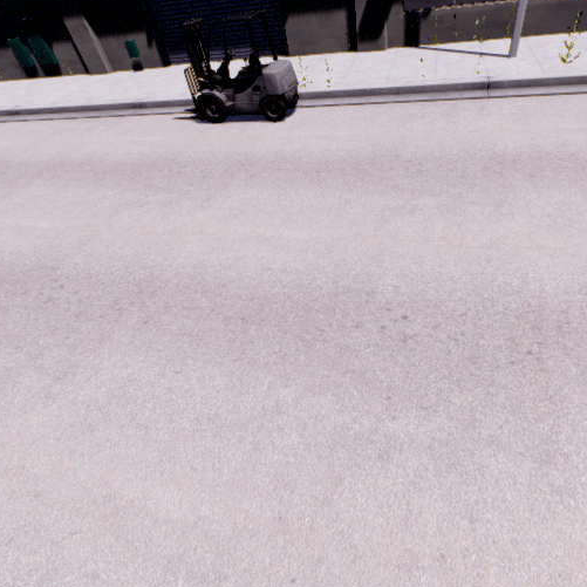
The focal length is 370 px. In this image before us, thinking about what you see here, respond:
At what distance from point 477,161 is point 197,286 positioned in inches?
208

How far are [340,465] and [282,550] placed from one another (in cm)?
74

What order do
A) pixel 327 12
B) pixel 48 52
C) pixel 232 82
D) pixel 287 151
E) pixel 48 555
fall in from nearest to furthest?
pixel 48 555, pixel 287 151, pixel 232 82, pixel 327 12, pixel 48 52

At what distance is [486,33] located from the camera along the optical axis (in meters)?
10.7

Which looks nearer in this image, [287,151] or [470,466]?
[470,466]

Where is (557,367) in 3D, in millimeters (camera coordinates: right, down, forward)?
(2567, 712, 3478)

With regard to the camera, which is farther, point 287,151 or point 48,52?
point 48,52

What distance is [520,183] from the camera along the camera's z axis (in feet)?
18.6

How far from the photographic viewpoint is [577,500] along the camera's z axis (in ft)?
9.00

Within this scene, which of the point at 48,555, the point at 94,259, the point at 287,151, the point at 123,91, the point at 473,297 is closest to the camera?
the point at 48,555

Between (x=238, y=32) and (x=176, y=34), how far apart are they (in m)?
2.50

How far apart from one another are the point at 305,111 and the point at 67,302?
7.17 metres

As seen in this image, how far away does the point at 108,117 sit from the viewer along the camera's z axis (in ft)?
38.8

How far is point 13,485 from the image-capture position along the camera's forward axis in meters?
3.79

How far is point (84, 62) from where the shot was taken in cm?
1523

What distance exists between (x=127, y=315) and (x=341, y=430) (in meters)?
3.25

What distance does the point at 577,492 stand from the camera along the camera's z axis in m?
2.78

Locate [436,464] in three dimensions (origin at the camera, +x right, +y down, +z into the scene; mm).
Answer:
(1206, 1422, 3126)

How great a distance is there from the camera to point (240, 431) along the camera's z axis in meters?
3.69

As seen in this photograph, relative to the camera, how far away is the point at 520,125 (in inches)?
278

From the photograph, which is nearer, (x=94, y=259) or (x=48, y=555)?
(x=48, y=555)

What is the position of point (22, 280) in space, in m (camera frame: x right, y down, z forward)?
(-4.15, -0.23, 6.19)

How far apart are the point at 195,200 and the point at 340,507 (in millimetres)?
5734
